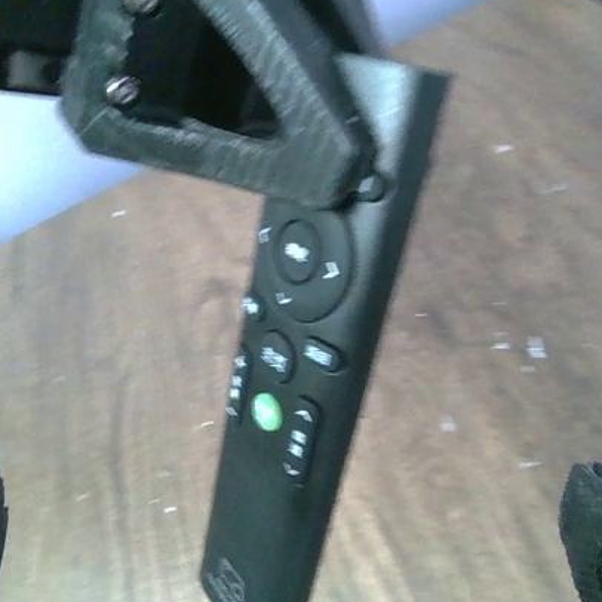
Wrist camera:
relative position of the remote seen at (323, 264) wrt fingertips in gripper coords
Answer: right: 0.4cm; up: 2.6cm; forward: 3.7cm
